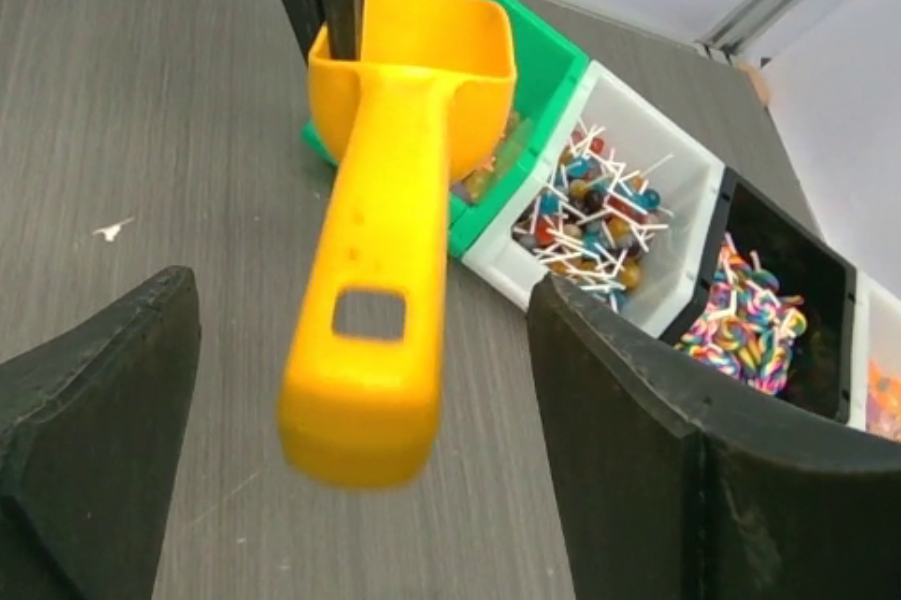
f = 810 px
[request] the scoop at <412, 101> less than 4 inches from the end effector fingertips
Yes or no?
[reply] Yes.
